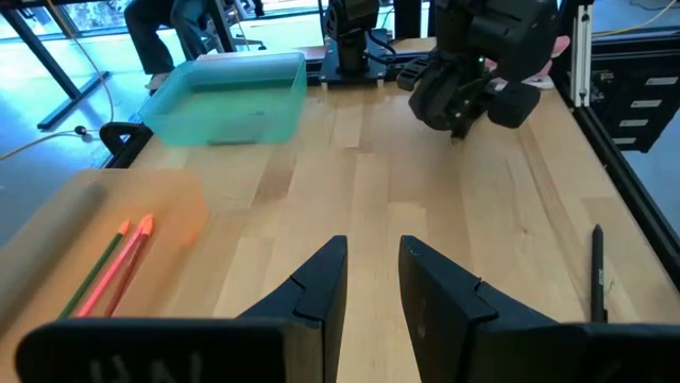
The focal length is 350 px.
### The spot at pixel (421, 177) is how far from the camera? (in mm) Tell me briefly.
About 478 mm.

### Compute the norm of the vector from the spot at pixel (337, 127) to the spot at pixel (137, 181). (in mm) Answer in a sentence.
That's roughly 309 mm.

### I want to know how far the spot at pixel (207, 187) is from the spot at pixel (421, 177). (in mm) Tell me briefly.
Around 314 mm.

